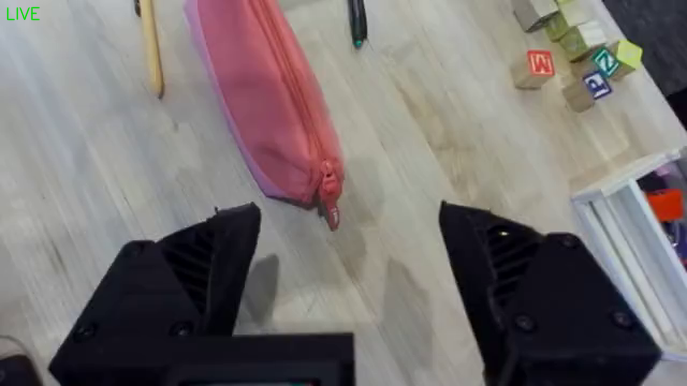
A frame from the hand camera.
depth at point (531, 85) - 432 mm
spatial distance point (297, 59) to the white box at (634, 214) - 366 mm
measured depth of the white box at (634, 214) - 398 mm
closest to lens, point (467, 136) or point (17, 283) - Point (17, 283)
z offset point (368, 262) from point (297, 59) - 66 mm
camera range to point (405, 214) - 380 mm
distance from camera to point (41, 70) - 341 mm
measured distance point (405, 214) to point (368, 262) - 58 mm
